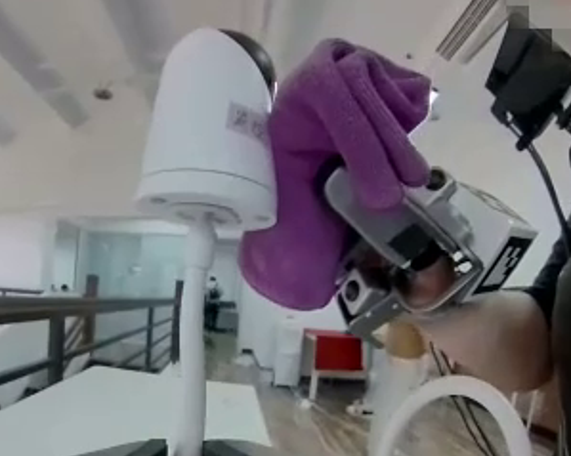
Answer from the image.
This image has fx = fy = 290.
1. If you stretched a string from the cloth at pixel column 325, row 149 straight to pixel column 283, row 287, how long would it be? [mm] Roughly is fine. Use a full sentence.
Between the cloth at pixel column 325, row 149 and pixel column 283, row 287, the distance is 87 mm.
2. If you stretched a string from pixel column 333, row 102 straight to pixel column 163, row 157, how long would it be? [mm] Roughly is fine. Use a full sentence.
Between pixel column 333, row 102 and pixel column 163, row 157, the distance is 79 mm.
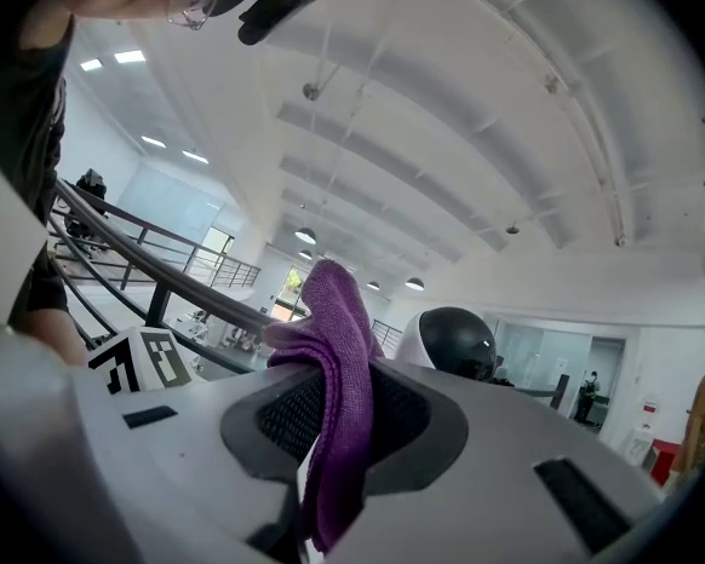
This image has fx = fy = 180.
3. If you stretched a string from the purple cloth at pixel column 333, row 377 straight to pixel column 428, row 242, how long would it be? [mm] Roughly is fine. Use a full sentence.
Between the purple cloth at pixel column 333, row 377 and pixel column 428, row 242, the distance is 5546 mm.
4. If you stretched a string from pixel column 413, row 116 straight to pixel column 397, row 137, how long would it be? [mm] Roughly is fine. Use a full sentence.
Between pixel column 413, row 116 and pixel column 397, row 137, the distance is 501 mm.
